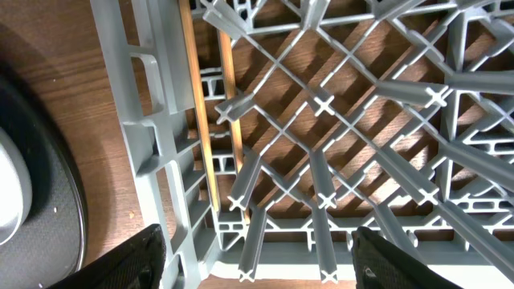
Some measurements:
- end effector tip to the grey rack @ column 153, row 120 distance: 10.2 cm
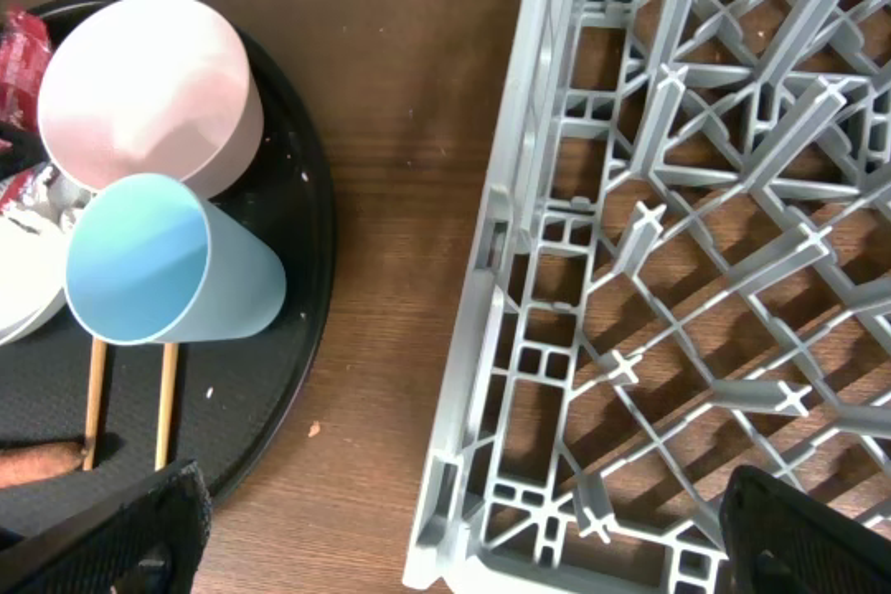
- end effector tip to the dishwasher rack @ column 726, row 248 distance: 22.7 cm
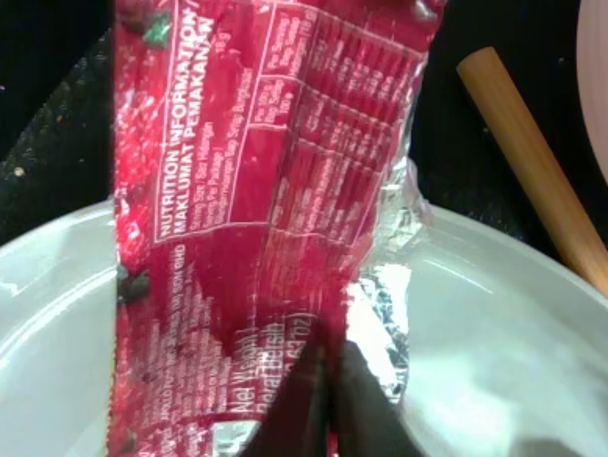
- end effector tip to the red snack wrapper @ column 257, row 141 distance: 4.7 cm
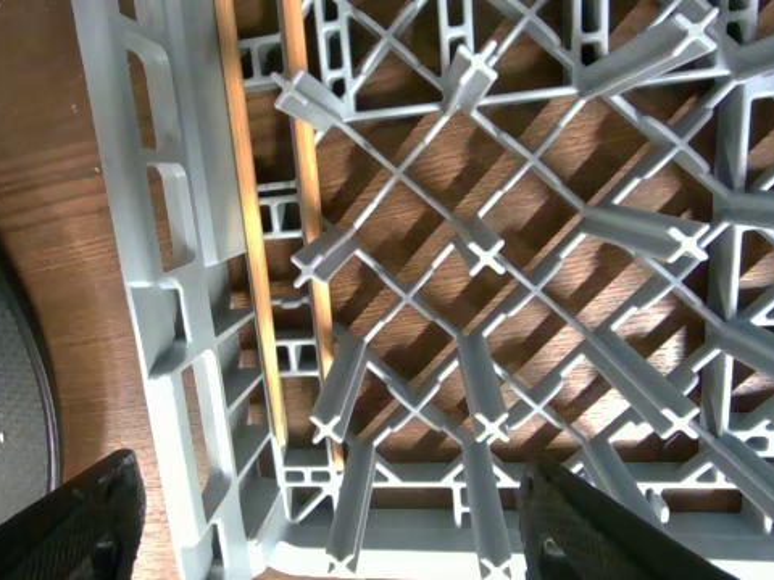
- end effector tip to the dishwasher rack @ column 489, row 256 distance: 8.4 cm
